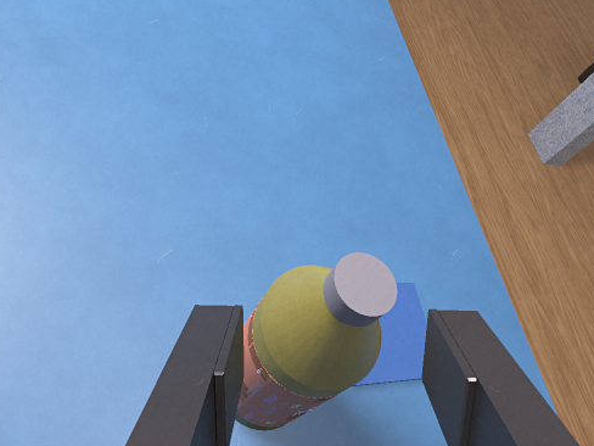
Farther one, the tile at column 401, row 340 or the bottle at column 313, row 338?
the tile
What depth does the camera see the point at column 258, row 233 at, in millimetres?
405 mm
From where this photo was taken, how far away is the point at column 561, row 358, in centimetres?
161 cm
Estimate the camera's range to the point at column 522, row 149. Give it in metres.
2.17 m
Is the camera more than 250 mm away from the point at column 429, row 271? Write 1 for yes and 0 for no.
1
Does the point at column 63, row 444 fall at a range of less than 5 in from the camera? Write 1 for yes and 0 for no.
0
